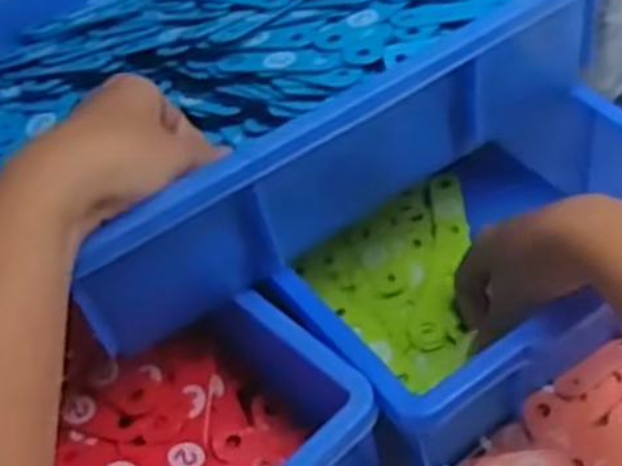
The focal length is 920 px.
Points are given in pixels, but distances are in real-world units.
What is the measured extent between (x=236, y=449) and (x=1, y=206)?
21.2 centimetres

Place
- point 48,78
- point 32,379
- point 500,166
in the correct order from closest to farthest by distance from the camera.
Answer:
1. point 32,379
2. point 48,78
3. point 500,166

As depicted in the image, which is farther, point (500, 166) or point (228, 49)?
point (500, 166)

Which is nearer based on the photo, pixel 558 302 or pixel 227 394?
pixel 558 302

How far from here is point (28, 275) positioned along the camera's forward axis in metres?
0.365

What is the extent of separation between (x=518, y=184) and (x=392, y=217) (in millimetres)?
112

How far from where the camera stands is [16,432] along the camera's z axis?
32.9cm

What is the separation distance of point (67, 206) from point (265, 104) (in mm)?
167

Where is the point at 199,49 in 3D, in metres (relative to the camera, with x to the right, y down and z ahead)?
(-0.066, -0.110, 0.559)

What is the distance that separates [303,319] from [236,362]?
74mm

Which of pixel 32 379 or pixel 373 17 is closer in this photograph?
pixel 32 379

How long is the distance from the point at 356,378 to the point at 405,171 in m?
0.140

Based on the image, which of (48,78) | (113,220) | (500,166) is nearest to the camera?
(113,220)

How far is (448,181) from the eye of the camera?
0.679 m

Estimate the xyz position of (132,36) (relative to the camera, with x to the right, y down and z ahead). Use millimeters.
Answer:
(-110, -122, 585)

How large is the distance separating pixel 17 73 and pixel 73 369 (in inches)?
7.39

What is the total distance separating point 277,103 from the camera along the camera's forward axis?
0.523 m

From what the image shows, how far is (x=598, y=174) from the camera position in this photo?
607mm

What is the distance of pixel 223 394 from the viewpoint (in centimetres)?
54.9

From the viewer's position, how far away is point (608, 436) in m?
0.520

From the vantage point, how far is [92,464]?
51.9 centimetres

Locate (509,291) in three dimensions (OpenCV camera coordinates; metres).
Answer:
(0.108, 0.032, 0.492)

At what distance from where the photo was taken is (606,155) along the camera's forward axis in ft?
1.938
